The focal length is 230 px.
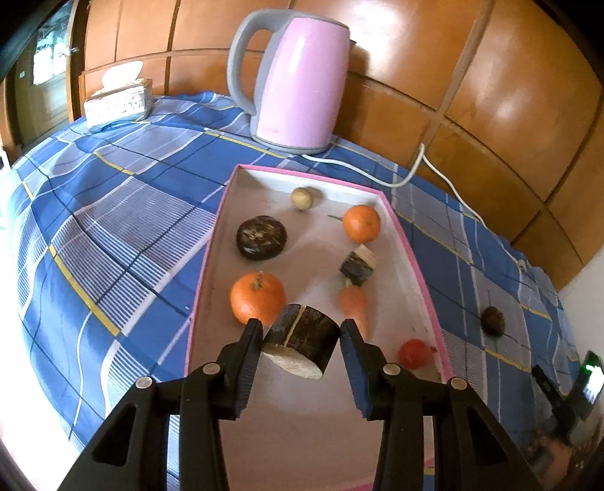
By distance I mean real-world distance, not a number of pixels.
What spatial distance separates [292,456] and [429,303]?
0.168 metres

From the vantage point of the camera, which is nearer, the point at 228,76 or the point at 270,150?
the point at 228,76

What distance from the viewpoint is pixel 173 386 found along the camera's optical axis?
0.218ft

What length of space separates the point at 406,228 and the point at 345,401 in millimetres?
251

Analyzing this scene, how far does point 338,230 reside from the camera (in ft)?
0.831

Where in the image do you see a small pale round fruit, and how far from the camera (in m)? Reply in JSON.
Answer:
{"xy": [302, 197], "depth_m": 0.245}

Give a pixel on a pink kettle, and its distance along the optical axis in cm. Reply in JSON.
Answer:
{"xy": [298, 79], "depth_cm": 25.8}

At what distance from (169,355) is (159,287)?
0.190 ft

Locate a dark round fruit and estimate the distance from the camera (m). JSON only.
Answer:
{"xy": [261, 237], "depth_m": 0.191}

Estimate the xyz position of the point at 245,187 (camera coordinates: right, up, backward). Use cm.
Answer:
(-6.4, 8.9, -25.8)

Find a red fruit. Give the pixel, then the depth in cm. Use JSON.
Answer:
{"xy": [414, 353], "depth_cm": 15.7}

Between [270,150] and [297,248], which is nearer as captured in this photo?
[297,248]

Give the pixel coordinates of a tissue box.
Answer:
[119, 100]

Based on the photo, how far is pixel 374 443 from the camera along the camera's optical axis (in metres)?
0.125

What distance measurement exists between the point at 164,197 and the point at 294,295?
0.191 meters

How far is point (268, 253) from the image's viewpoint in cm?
19.5

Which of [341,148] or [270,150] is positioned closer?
[270,150]

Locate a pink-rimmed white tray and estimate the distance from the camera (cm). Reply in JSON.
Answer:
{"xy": [393, 277], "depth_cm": 22.9}

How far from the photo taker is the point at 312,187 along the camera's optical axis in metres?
0.273

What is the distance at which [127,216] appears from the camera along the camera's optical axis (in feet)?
0.660

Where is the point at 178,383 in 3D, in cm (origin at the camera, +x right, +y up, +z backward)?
(-4.4, -4.4, -6.8)

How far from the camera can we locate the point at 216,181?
0.268 meters

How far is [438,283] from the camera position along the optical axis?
25.7 cm
